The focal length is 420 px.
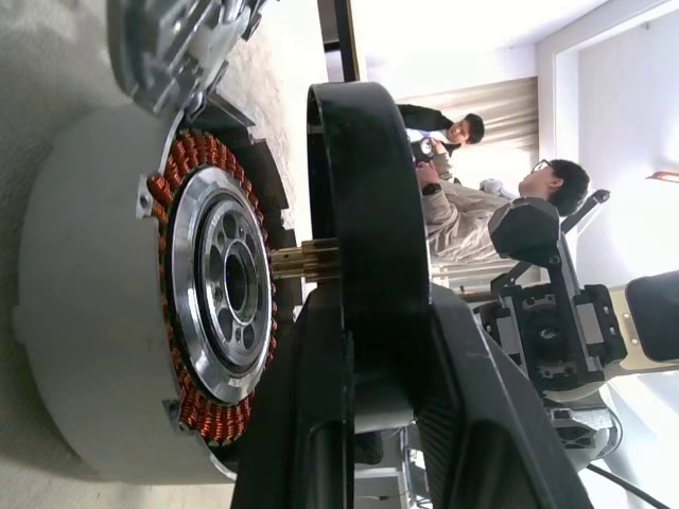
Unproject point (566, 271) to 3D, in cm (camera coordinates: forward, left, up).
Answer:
(20.0, -11.0, -0.8)

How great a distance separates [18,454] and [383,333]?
67mm

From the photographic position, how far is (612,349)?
18.9 centimetres

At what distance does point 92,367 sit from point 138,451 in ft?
0.071

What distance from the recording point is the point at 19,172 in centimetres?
7.6

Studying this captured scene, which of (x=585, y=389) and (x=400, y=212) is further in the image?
(x=585, y=389)

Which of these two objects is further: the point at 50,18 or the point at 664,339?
the point at 664,339

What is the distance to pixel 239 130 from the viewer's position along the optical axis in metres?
0.131

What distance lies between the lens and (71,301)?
0.073m

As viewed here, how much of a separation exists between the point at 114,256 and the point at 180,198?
0.023 m

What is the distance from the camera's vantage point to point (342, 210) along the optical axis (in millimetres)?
70

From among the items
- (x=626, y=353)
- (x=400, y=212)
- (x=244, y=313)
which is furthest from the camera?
(x=626, y=353)

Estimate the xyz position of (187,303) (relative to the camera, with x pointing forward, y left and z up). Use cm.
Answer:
(9.0, 3.3, -1.0)

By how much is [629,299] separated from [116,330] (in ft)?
0.712

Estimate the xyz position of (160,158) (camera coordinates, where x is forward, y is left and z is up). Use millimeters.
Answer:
(76, 32, 18)

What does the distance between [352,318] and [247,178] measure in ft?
0.294

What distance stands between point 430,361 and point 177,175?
0.066 metres

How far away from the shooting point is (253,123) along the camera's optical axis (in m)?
0.131

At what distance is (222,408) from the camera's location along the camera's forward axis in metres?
0.103

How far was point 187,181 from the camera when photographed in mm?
96

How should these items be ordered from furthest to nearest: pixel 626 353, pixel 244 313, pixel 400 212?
pixel 626 353 > pixel 244 313 > pixel 400 212

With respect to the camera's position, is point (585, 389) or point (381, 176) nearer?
point (381, 176)

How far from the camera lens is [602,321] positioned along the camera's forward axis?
0.191 metres
